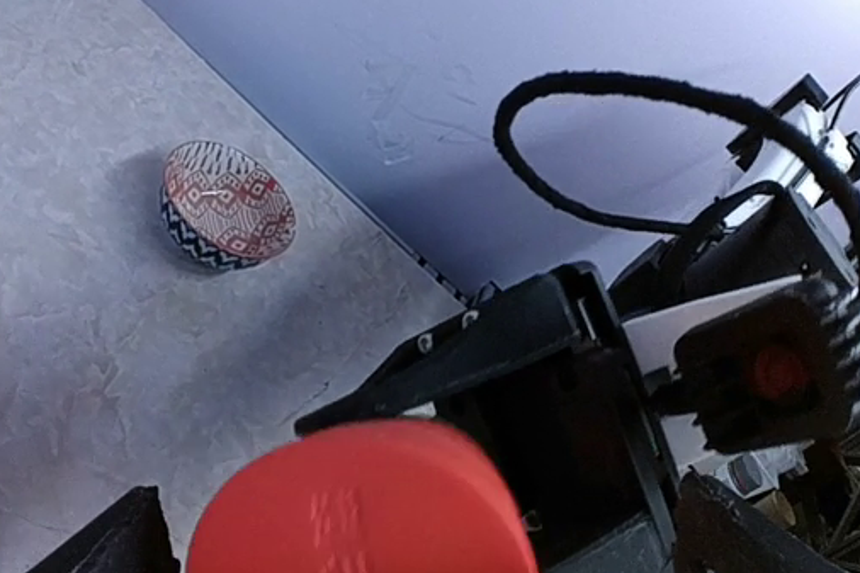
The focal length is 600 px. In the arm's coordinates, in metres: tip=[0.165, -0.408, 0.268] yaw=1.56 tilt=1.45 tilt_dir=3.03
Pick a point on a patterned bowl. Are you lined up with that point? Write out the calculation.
Patterned bowl: at (226, 211)
Going straight down, the gripper lands: below the image
Offset right in the image: about -0.012 m
Offset up in the image: about 0.366 m
Image right, in the arm's axes = (cos(yaw), sin(yaw)) = (cos(1.56), sin(1.56)) = (0.011, 1.000)
Image up, in the arm's axes = (-sin(yaw), cos(yaw)) = (-1.000, 0.011)
Move = offset right * image right + offset up * image up = -0.012 * (0.011, 1.000) + 0.366 * (-1.000, 0.011) = (-0.366, -0.008) m
Target = tip + move = (0.165, -0.408) + (-0.366, -0.008) = (-0.201, -0.416) m
Distance to move = sqrt((-0.366)^2 + (-0.008)^2) = 0.366 m
Lined up (within 0.02 m)? 0.366 >= 0.02, so no
